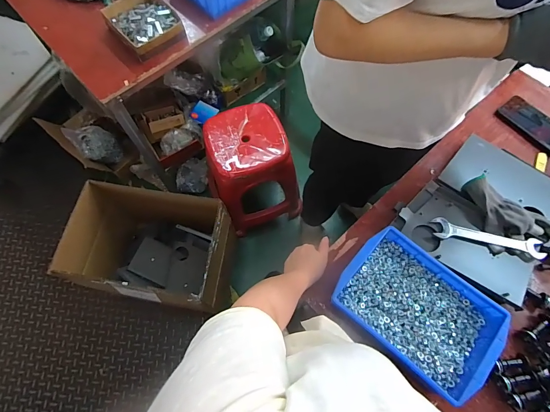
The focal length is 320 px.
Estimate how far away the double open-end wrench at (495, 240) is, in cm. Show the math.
Opposite edges: (430, 222), (541, 248)
Real size parallel to the image plane ≈ 21.4 cm
Size in the image = √((541 - 430)² + (248 - 222)²) = 114 px
Distance = focal length · real size / size in the image = 320 · 21.4 / 114 = 60.1 cm
